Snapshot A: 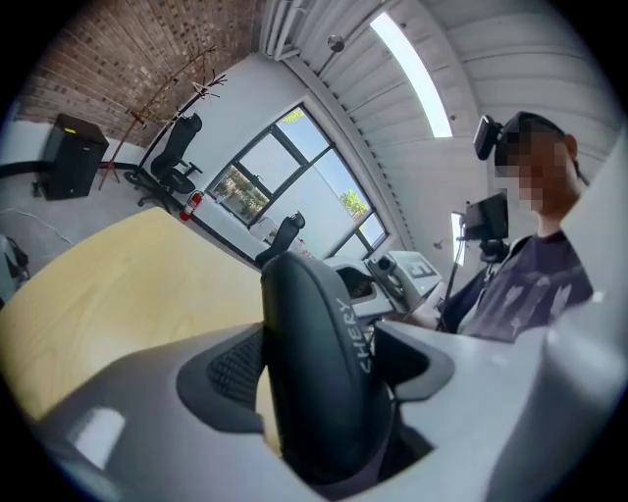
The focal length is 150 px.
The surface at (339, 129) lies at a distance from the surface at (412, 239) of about 3.09 m.
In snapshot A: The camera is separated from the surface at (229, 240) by 2.09 m.
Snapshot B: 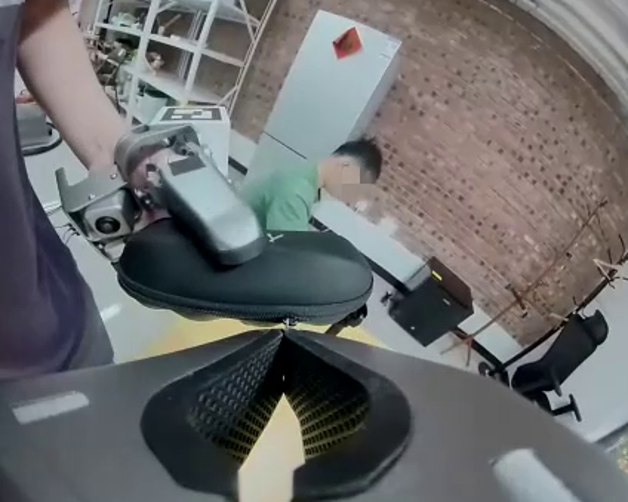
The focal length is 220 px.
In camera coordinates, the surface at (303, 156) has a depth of 1.30 m.
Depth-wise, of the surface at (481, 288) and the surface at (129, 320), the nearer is the surface at (129, 320).
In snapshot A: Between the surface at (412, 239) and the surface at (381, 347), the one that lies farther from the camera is the surface at (412, 239).
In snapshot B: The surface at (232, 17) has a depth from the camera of 1.28 m.
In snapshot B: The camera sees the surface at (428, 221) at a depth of 1.76 m.
